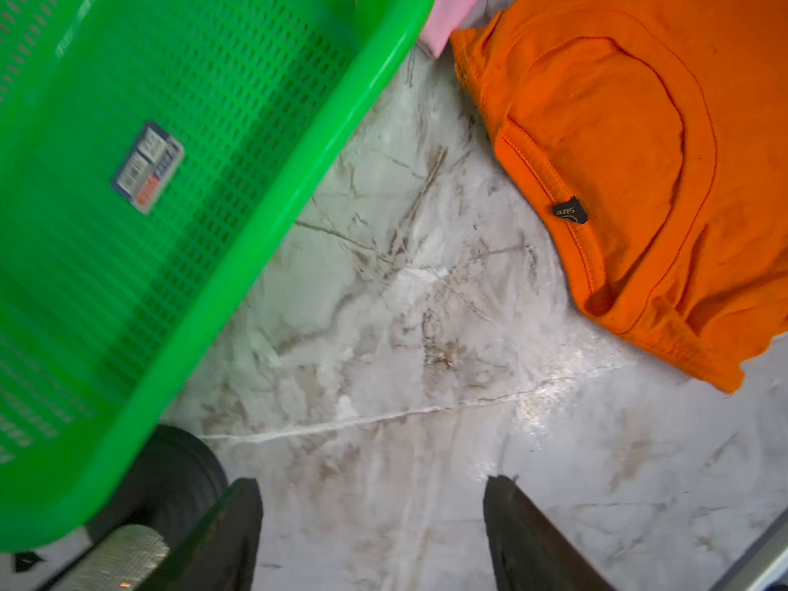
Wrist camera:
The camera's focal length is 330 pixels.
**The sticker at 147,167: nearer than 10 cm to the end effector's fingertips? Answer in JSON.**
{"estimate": false}

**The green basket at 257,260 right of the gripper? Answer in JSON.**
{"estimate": false}

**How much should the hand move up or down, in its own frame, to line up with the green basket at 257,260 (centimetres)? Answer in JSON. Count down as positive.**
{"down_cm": -3.5}

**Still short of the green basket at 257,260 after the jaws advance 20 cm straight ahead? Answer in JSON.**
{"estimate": false}

